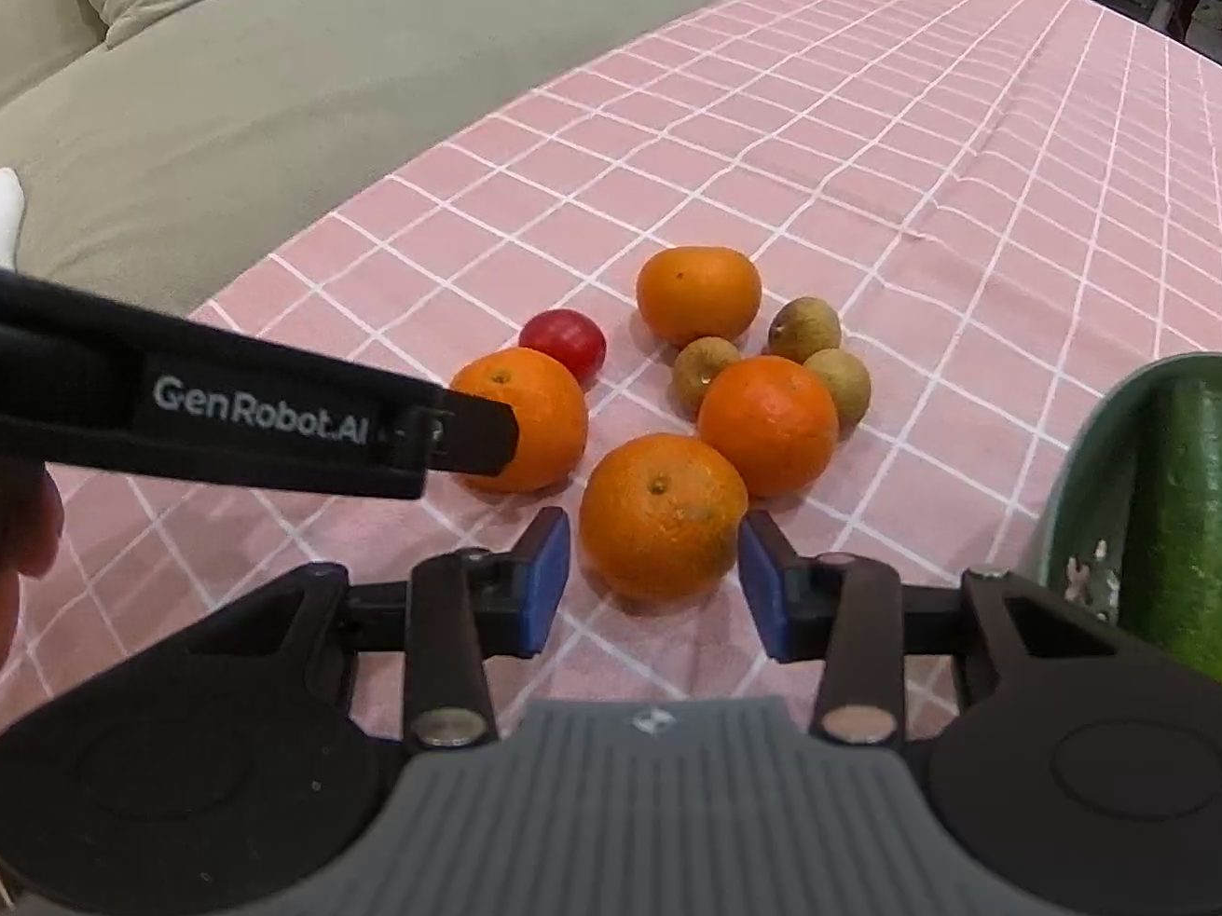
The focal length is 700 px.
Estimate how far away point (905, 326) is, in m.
0.268
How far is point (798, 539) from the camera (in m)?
0.205
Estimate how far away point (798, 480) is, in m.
0.198
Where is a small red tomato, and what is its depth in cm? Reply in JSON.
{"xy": [565, 334], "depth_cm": 23.1}
